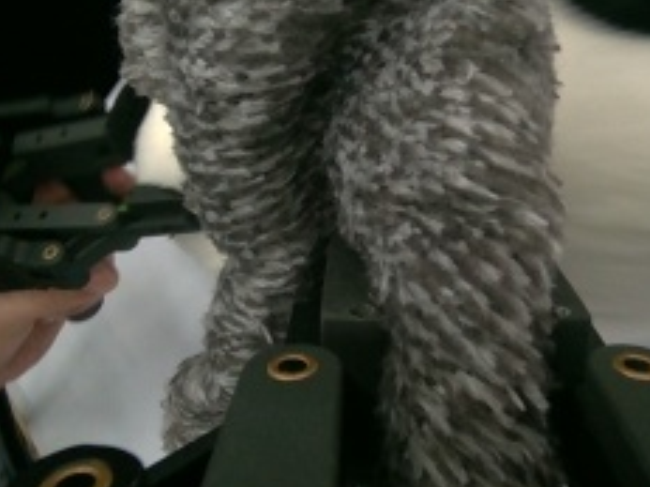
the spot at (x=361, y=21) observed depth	8.0 cm
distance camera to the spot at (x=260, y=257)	10.2 cm
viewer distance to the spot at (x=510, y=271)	7.4 cm
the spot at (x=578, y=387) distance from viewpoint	7.2 cm
